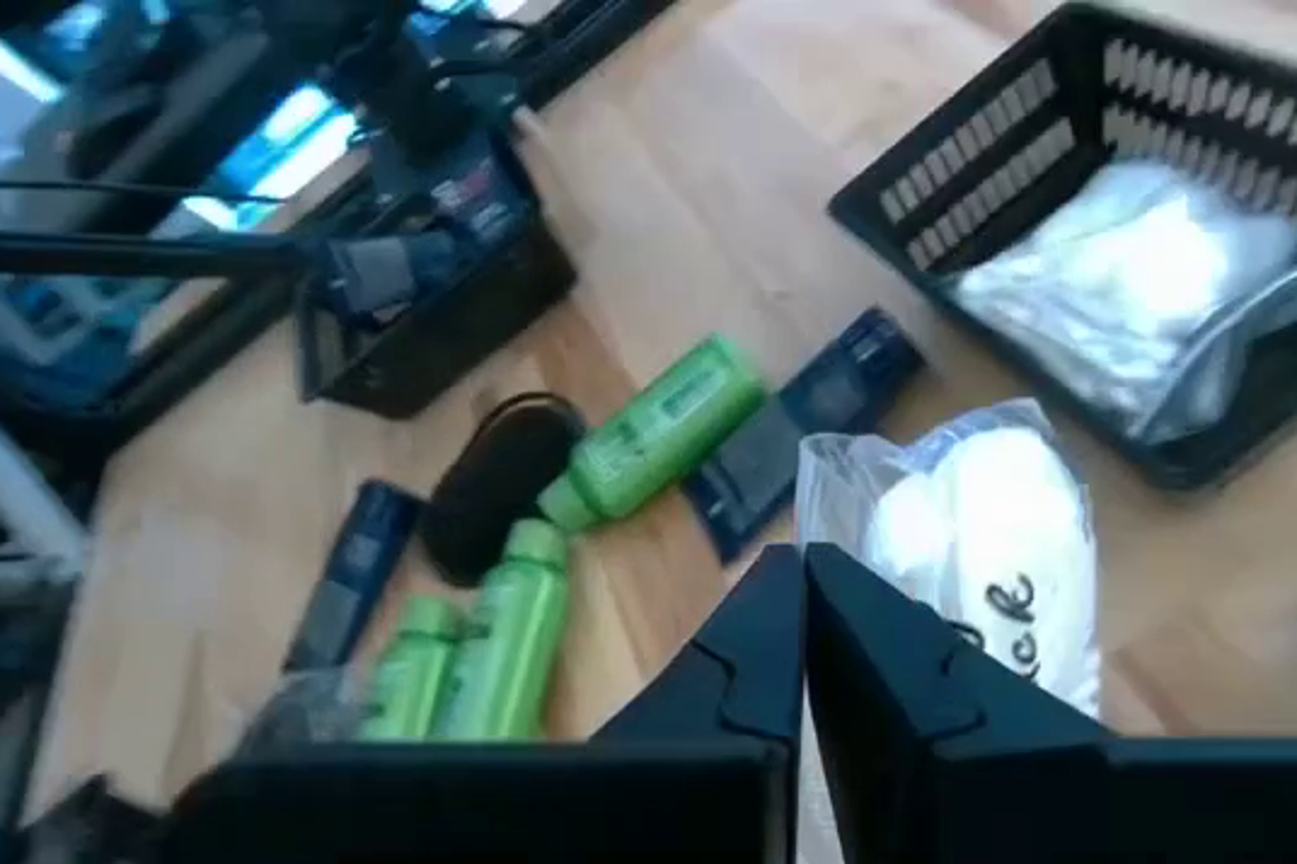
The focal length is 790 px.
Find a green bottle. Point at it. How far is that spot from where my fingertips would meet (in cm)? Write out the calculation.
Where the fingertips would meet: at (812, 569), depth ≈ 10.9 cm
Green bottle: at (686, 412), depth ≈ 29.8 cm
Ahead = object depth − fingertip depth = 29.8 − 10.9 = 18.9 cm
Right of the fingertips ≈ -3.0 cm
Down from the fingertips ≈ -2.7 cm
Straight-line distance = √(ahead² + right² + down²) = √(18.9² + (-3.0)² + (-2.7)²) = 19.3 cm
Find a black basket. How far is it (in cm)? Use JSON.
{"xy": [1111, 85], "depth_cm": 26.7}
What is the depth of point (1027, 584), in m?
0.14
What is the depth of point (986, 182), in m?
0.28
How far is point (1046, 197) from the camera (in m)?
0.29
